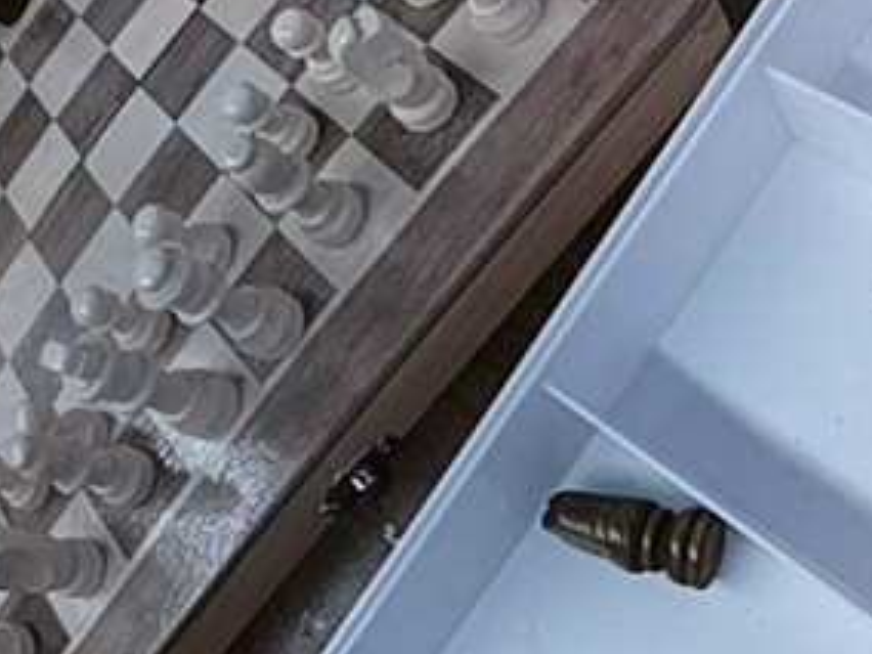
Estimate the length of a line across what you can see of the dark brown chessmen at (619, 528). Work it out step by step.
True size: about 3.9 cm
Endpoints: (545, 510), (723, 555)
Apparent size = sqrt((723 - 545)^2 + (555 - 510)^2) = 184 px
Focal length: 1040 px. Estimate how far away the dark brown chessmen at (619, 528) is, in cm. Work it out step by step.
Depth = focal length * true size / apparent size = 1040 * 3.9 / 184 = 22.0 cm
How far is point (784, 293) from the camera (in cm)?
22.3
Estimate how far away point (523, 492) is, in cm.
22.5
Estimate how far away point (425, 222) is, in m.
0.243
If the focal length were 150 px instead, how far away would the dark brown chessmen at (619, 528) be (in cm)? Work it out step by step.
Depth = focal length * true size / apparent size = 150 * 3.9 / 184 = 3.2 cm
